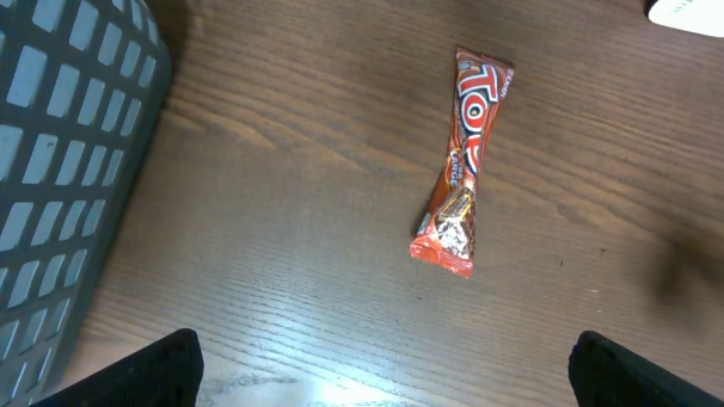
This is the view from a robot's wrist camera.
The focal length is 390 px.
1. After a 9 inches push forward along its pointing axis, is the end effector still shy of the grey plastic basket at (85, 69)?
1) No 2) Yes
1
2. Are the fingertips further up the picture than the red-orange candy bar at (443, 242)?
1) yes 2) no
2
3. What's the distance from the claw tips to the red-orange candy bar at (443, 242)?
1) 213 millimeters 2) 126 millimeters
1
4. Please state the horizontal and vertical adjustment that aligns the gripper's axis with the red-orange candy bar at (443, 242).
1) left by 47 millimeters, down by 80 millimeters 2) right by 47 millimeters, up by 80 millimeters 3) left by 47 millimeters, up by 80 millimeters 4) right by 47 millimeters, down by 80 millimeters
4
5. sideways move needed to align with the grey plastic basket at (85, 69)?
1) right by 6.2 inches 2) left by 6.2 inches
2
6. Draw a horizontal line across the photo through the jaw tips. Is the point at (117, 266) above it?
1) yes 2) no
1
